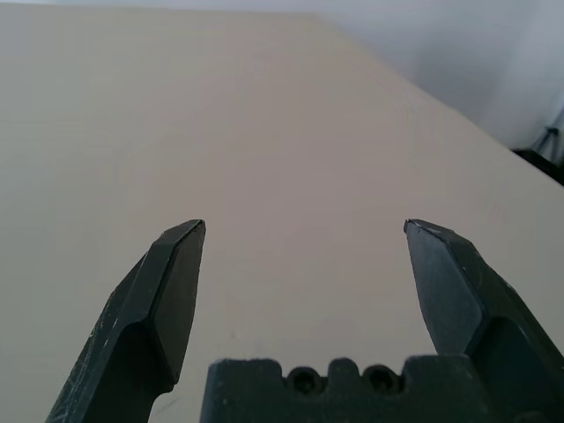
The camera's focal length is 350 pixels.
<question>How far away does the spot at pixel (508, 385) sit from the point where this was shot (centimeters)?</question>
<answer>Roughly 7.3 cm.</answer>
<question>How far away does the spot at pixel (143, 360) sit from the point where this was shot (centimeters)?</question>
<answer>Roughly 7.7 cm.</answer>
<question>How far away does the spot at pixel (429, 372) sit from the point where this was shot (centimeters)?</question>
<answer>Roughly 6.0 cm.</answer>
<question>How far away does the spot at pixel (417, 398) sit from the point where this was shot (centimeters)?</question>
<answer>Roughly 5.6 cm.</answer>
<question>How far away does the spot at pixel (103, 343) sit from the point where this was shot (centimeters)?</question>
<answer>Roughly 7.0 cm.</answer>
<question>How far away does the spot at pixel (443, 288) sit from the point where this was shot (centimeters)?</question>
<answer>Roughly 9.5 cm.</answer>
